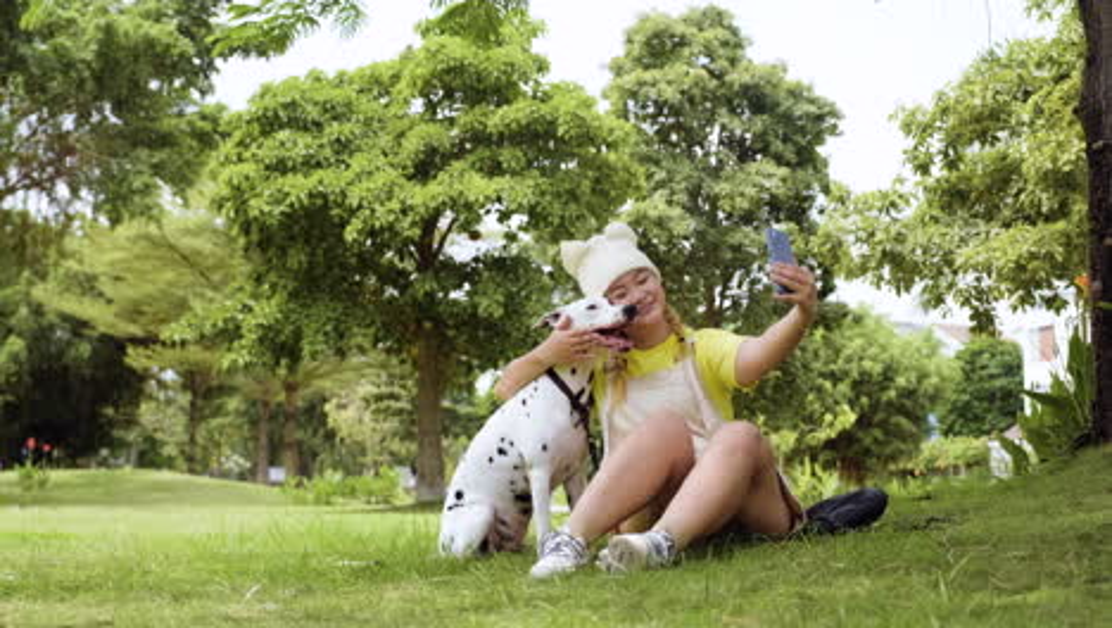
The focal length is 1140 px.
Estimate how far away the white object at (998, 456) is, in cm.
787.3
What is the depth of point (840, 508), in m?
4.168
